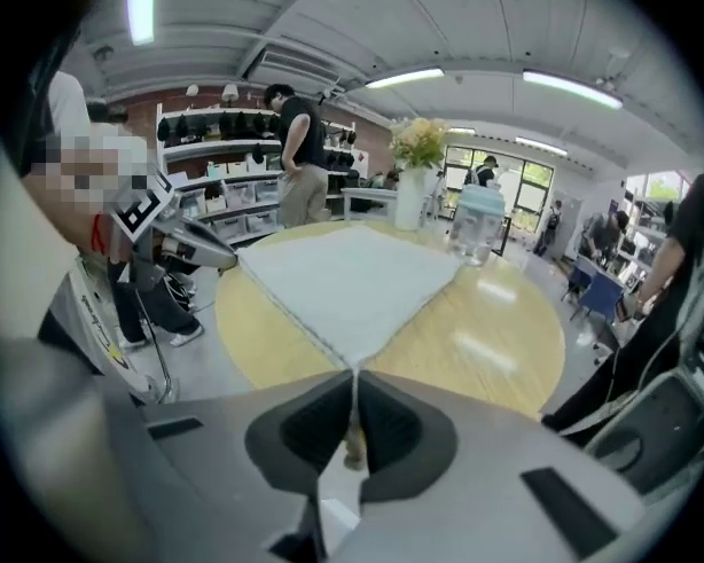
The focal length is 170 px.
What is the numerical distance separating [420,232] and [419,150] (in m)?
0.220

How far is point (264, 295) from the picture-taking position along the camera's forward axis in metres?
0.203

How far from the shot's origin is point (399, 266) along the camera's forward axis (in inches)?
10.24

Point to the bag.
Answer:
[334,282]

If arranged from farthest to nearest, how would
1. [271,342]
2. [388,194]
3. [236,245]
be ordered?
[236,245], [388,194], [271,342]

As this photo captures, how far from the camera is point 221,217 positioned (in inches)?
77.34

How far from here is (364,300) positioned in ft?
0.636

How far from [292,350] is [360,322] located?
0.068 meters

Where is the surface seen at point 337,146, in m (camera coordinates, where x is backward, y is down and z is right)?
(-2.676, -2.452, -0.281)

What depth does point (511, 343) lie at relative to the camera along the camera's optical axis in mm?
141

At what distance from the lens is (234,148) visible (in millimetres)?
1806

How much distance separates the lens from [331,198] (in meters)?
3.308

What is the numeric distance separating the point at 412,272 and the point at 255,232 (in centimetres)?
272.7

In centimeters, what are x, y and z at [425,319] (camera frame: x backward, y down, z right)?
(-17.6, 4.1, 8.0)

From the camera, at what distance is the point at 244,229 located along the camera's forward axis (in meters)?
2.233

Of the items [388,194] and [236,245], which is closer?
[388,194]

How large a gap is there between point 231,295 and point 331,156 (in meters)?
3.363

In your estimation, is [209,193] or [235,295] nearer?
[235,295]
